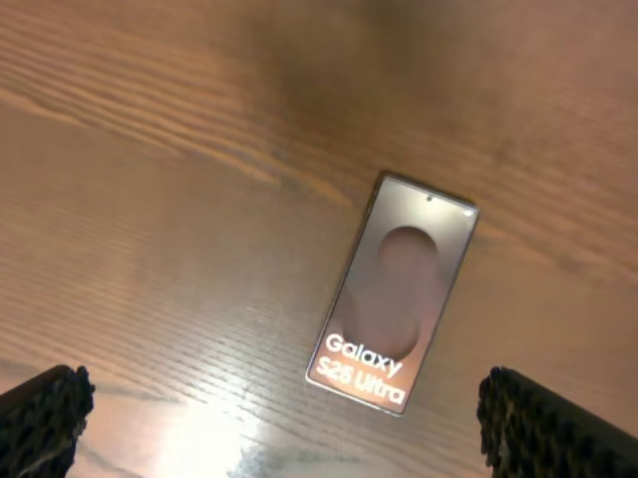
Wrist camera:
If I'm looking through this camera, how far away is the spot at pixel (399, 93)? 342 mm
How far into the scene is the spot at pixel (554, 424), counting from the camera? 78 mm
Estimate the distance between the camera and the spot at pixel (422, 444). 334 mm
Please compute the straight-line distance between the spot at pixel (226, 319) and the spot at pixel (80, 170). 165 mm
Along the viewing direction, how far away is the spot at pixel (291, 268)? 333 mm
Along the viewing direction, how far away is the spot at pixel (596, 420)? 75 mm
From this vantage point, how far off is the spot at pixel (226, 319)? 329 mm
